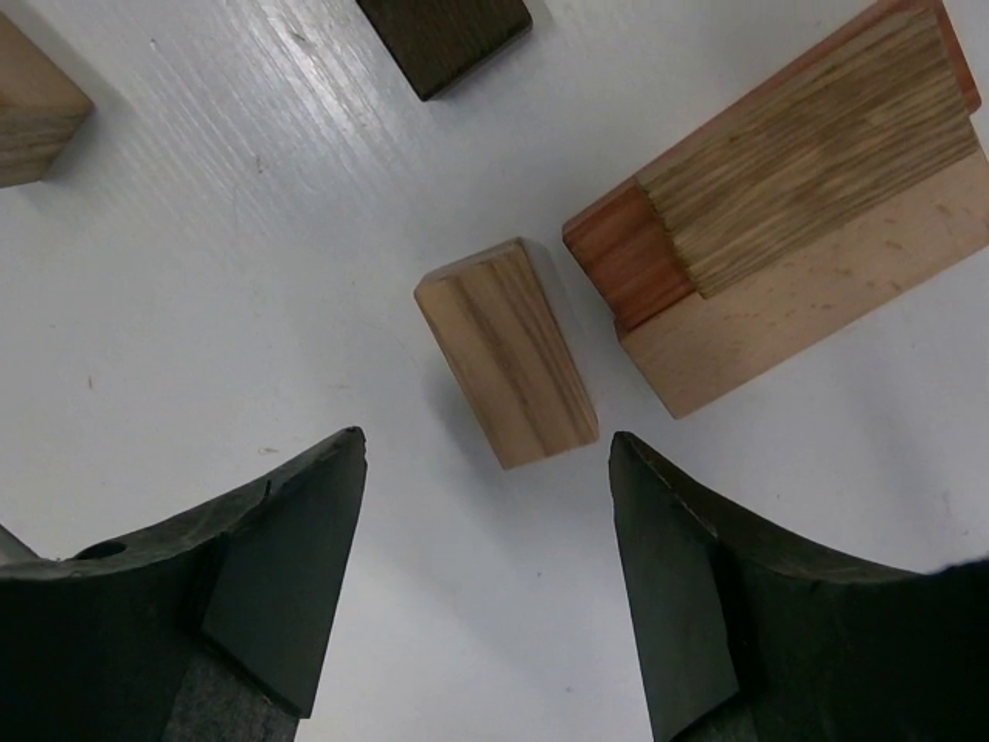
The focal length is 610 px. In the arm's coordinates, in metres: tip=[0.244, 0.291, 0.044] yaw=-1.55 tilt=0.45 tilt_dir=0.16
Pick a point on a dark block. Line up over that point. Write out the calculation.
Dark block: pixel (438, 39)
Going straight down, the gripper lands at: (492, 408)
Error right in the image ≈ -0.010 m
Error up in the image ≈ 0.089 m
Image right, in the arm's axes = (cos(yaw), sin(yaw)) = (cos(-1.55), sin(-1.55)) = (0.021, -1.000)
Image up, in the arm's axes = (-sin(yaw), cos(yaw)) = (1.000, 0.021)
Move = error right × image right + error up × image up = -0.010 × (0.021, -1.000) + 0.089 × (1.000, 0.021) = (0.089, 0.012) m
New position = tip + move = (0.244, 0.291) + (0.089, 0.012) = (0.333, 0.303) m
Distance to move = √(0.089² + 0.012²) = 0.090 m
Lined up already (within 0.02 m)? 0.090 ≥ 0.02, so no
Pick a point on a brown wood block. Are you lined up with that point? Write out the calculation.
Brown wood block: pixel (486, 308)
Going straight down, the gripper lands at: (492, 408)
Error right in the image ≈ -0.001 m
Error up in the image ≈ 0.029 m
Image right, in the arm's axes = (cos(yaw), sin(yaw)) = (cos(-1.55), sin(-1.55)) = (0.021, -1.000)
Image up, in the arm's axes = (-sin(yaw), cos(yaw)) = (1.000, 0.021)
Move = error right × image right + error up × image up = -0.001 × (0.021, -1.000) + 0.029 × (1.000, 0.021) = (0.029, 0.002) m
New position = tip + move = (0.244, 0.291) + (0.029, 0.002) = (0.273, 0.293) m
Distance to move = √(0.029² + 0.002²) = 0.029 m
Lined up (within 0.02 m)? 0.029 ≥ 0.02, so no
